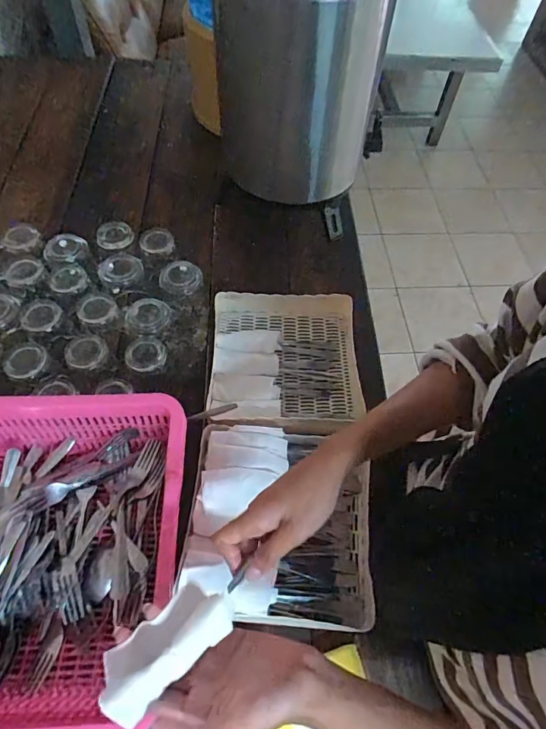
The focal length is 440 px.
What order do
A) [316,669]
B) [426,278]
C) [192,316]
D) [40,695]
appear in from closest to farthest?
[316,669] → [40,695] → [192,316] → [426,278]

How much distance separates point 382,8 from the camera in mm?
530

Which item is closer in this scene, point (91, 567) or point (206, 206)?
point (91, 567)

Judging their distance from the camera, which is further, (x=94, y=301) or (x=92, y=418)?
(x=94, y=301)

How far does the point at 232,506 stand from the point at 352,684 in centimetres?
21.8

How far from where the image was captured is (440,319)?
1627 mm

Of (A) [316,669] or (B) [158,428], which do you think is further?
(B) [158,428]

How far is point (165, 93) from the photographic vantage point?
3.520 feet

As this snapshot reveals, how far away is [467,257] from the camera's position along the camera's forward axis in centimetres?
178.1

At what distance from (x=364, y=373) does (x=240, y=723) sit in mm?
471

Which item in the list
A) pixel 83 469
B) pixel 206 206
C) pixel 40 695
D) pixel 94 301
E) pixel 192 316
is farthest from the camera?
pixel 206 206

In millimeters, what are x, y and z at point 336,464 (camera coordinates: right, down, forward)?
(54, 84, 369)

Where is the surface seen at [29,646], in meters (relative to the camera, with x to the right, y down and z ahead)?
(-0.250, 0.290, 0.464)

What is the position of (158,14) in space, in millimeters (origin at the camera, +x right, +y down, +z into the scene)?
(-461, -1425, 1778)

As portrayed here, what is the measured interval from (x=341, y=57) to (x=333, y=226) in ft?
0.853

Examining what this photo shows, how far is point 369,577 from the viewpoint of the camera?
512mm

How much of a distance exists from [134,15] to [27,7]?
1.289 ft

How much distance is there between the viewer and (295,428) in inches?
22.63

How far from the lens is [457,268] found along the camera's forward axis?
1742 mm

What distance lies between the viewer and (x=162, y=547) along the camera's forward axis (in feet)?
1.422

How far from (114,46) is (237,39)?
124.6cm

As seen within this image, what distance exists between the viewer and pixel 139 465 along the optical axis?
55.2 centimetres

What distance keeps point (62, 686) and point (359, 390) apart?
484 millimetres
